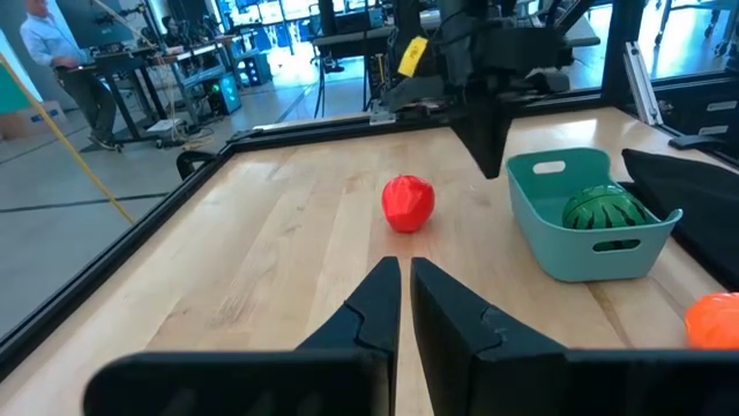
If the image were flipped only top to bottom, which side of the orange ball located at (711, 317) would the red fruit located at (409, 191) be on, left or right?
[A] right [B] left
[B]
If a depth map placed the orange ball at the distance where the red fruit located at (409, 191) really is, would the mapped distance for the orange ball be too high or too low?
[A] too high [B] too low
[A]
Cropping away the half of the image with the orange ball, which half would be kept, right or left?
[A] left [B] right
[A]
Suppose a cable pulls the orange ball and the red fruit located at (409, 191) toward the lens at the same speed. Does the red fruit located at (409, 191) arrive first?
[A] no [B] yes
[A]
